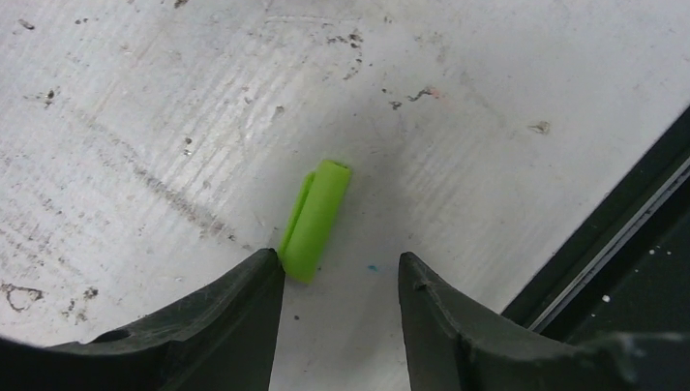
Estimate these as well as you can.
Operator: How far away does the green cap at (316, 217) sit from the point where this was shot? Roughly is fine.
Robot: Approximately 14 cm
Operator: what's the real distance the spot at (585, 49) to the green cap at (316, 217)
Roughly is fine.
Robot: Approximately 11 cm
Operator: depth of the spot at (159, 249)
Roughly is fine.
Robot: Approximately 15 cm
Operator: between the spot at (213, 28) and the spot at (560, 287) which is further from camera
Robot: The spot at (560, 287)
